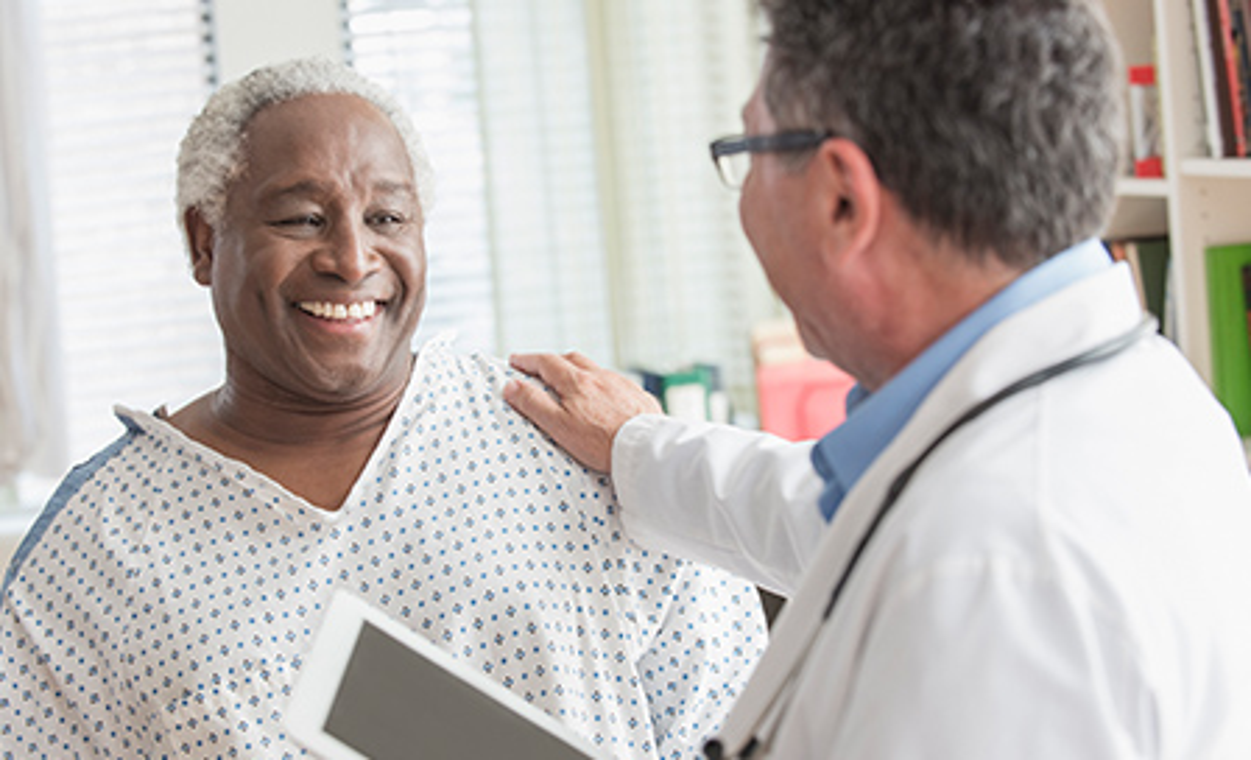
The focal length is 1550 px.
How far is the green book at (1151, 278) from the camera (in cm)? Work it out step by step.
Endpoints: (1143, 238), (1161, 330)
Actual size ≈ 16.6 cm
Apparent size = √((1161 − 1143)² + (330 − 238)²) = 94 px
Distance from the camera = focal length × actual size ÷ apparent size = 1550 × 16.6 ÷ 94 = 273.7 cm
